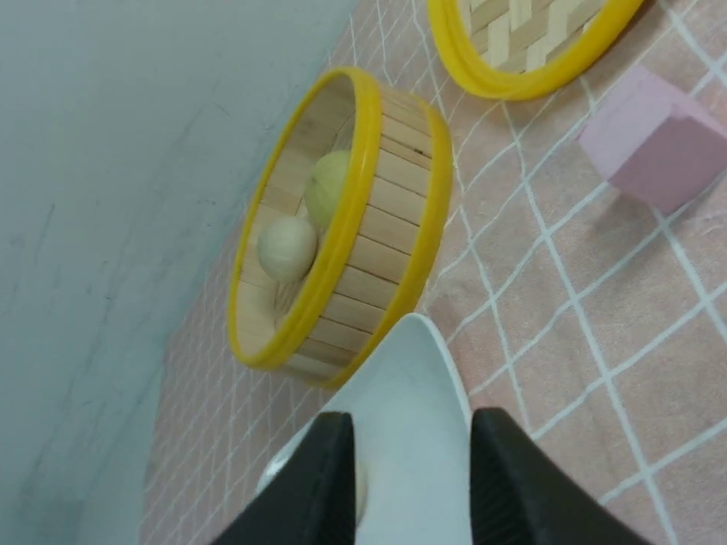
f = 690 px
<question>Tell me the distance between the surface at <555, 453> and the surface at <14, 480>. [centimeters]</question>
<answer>I'd say 131.1 cm.</answer>
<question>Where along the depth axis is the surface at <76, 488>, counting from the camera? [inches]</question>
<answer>The depth is 53.3 in.</answer>
